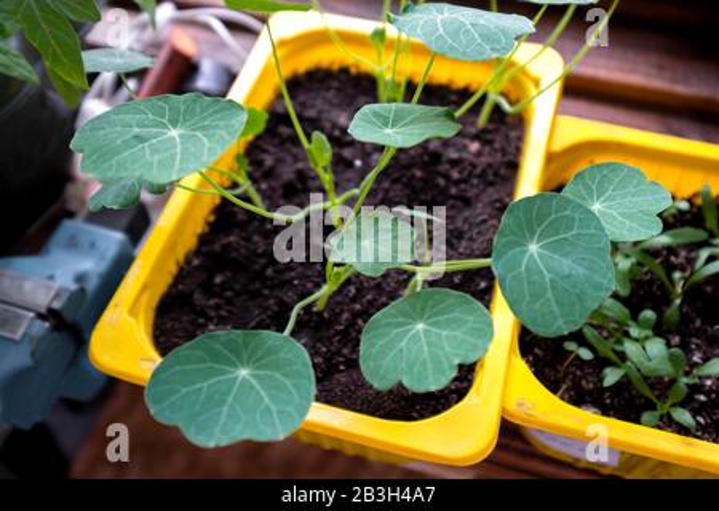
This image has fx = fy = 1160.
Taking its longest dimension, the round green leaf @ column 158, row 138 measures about 52 mm.
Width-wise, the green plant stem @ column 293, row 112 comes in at 3 mm.
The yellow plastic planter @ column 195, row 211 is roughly 123 mm across.
